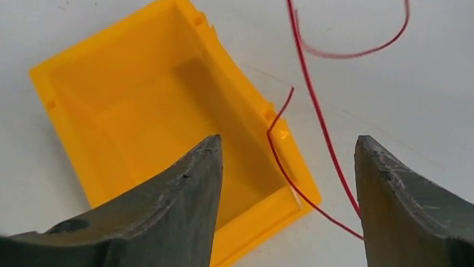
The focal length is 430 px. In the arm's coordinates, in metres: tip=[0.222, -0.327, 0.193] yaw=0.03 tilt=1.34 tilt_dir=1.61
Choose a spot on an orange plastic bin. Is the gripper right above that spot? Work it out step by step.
Orange plastic bin: at (146, 89)
Where the gripper would land: (299, 231)
Gap right in the image: about -0.129 m
Gap up in the image: about 0.115 m
Image right, in the arm's axes = (cos(yaw), sin(yaw)) = (cos(0.03), sin(0.03)) = (1.000, 0.030)
Image up, in the arm's axes = (-sin(yaw), cos(yaw)) = (-0.030, 1.000)
Move = gap right * image right + gap up * image up = -0.129 * (1.000, 0.030) + 0.115 * (-0.030, 1.000) = (-0.132, 0.111) m
New position = tip + move = (0.222, -0.327) + (-0.132, 0.111) = (0.090, -0.216) m
Distance to move = sqrt((-0.132)^2 + 0.111^2) = 0.172 m
Lined up (within 0.02 m)? 0.172 >= 0.02, so no
